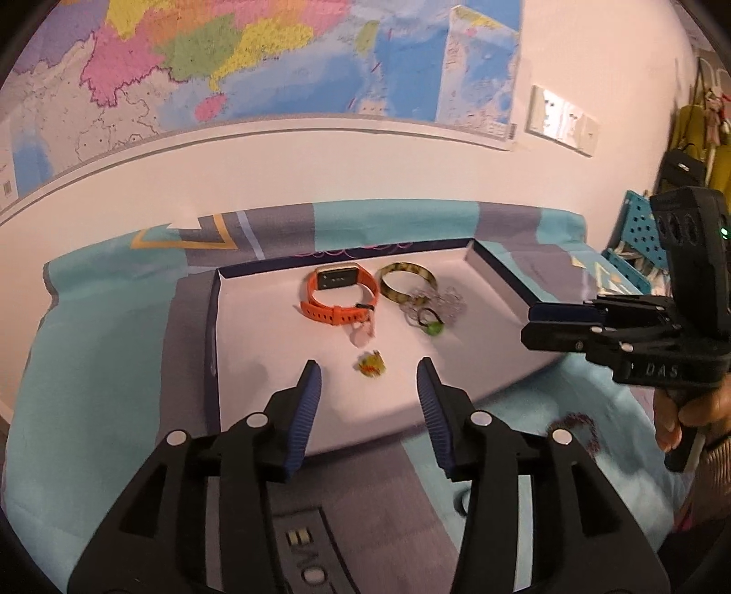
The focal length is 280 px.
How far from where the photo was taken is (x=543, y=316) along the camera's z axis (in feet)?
0.56

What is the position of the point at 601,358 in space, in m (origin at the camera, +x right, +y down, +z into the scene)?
(0.129, 0.035, 0.112)

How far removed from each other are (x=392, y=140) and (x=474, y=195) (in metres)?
0.17

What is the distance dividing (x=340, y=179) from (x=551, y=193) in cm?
42.9

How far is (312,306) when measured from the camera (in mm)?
232

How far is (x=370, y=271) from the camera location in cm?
29.4

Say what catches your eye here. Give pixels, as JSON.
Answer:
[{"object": "clear bead bracelet", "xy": [441, 303]}, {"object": "yellow ring", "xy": [371, 365]}, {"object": "blue perforated crate", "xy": [640, 233]}, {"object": "green ring", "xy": [432, 326]}, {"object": "dark red bead bracelet", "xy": [578, 427]}, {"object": "big map", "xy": [256, 60]}]

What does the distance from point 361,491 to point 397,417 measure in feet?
0.19

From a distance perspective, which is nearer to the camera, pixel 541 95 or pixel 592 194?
pixel 541 95

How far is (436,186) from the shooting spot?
1.230ft

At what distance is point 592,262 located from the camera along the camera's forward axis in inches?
15.87

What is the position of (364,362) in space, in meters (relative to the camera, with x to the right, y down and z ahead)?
(-0.002, 0.050, 0.205)

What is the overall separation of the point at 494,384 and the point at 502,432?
0.510ft

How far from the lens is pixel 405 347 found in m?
0.23

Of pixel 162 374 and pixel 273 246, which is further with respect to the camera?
pixel 273 246

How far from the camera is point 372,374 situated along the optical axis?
0.20 m

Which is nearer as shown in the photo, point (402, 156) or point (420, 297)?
point (420, 297)

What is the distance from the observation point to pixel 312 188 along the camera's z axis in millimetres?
322
